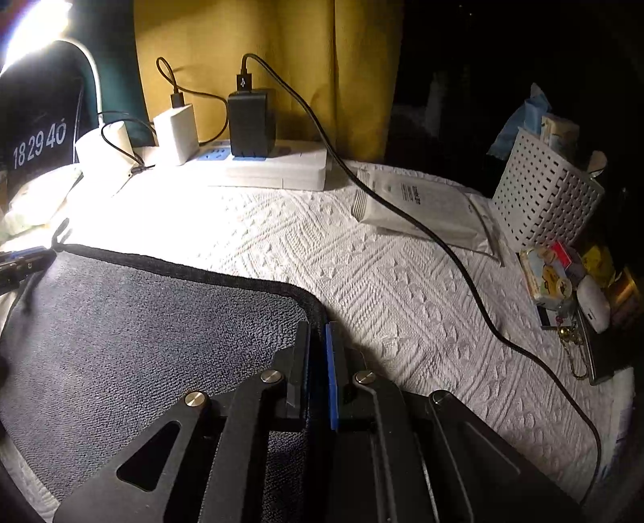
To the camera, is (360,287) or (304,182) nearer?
(360,287)

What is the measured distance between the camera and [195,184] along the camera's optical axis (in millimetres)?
226

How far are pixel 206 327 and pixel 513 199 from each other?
30.5cm

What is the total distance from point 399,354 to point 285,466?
86 millimetres

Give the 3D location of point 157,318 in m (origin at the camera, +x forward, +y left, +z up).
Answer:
(0.122, 0.097, -0.033)

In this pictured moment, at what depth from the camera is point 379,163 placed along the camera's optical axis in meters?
0.292

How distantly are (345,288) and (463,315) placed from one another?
0.086 m

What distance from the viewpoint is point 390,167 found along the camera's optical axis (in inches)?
10.76

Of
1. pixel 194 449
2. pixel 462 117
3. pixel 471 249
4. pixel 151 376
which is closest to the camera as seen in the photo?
pixel 194 449

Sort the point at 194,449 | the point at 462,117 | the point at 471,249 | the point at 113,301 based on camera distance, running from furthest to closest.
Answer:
the point at 462,117 → the point at 471,249 → the point at 113,301 → the point at 194,449

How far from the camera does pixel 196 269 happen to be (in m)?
0.151

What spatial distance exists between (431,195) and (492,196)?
13.9 centimetres

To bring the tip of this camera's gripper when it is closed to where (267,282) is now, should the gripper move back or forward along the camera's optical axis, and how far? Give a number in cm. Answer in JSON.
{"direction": "forward", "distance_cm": 2.0}

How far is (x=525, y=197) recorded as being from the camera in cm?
18.3

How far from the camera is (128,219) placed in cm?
18.6

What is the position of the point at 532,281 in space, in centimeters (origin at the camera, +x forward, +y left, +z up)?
(15.9, -18.9, -1.7)

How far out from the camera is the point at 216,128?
26.2 cm

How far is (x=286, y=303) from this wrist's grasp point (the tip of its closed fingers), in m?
0.026

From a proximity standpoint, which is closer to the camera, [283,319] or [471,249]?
[283,319]

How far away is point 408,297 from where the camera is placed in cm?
15.8

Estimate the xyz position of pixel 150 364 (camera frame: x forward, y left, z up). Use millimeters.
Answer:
(102, 91, -55)

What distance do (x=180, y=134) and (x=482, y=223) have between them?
30.9cm

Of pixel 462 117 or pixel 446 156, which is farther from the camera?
pixel 446 156

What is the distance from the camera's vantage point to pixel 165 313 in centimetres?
12.5

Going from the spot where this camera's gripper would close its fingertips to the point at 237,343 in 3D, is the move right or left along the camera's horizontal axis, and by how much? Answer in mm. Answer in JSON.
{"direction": "left", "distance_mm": 44}

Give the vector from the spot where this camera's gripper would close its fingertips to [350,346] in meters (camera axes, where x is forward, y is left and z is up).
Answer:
(0.004, -0.016, -0.011)

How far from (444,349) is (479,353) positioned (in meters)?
0.028
